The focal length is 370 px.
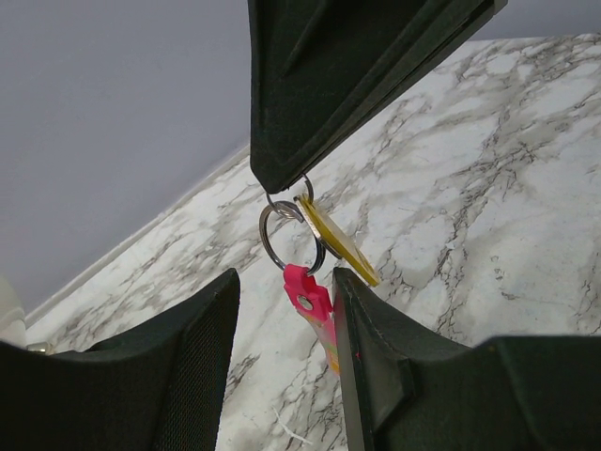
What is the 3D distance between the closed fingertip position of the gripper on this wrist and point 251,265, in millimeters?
256

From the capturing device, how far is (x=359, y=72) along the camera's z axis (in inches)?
3.63

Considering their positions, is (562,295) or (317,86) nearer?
(317,86)

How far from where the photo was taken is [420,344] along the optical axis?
0.235ft

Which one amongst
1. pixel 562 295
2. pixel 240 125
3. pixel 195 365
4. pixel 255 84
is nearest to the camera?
pixel 195 365

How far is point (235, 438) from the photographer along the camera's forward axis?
0.877 ft

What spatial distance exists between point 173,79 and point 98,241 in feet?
0.887

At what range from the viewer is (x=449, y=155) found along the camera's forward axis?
398 mm

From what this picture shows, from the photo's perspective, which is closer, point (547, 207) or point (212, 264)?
point (547, 207)

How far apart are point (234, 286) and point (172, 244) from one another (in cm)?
40.1

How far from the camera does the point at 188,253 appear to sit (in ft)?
1.533

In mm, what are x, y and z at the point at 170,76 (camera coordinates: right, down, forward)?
(-198, -228, 541)

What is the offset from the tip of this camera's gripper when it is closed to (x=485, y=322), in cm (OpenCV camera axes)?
(13.3, 4.6, 10.5)

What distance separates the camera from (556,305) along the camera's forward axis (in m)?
0.243

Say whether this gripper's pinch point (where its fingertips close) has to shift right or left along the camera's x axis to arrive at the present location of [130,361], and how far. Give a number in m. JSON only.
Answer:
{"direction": "left", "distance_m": 0.020}

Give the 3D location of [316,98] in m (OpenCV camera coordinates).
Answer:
(0.004, -0.037, 0.102)

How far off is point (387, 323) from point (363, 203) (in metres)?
0.318

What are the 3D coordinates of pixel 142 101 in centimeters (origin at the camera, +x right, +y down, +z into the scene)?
(-23.4, -18.7, 52.9)

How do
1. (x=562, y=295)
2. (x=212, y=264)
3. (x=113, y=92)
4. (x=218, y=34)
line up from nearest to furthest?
1. (x=562, y=295)
2. (x=212, y=264)
3. (x=113, y=92)
4. (x=218, y=34)

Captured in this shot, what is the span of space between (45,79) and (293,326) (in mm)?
436

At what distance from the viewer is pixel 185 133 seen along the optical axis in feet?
1.911

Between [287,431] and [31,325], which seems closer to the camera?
[287,431]

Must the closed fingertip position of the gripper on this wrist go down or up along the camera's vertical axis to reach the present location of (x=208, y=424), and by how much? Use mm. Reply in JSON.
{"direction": "down", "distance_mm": 31}

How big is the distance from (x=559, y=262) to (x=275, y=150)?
0.249 m

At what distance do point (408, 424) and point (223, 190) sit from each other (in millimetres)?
521

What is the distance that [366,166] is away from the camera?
0.446m

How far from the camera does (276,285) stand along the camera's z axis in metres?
0.363
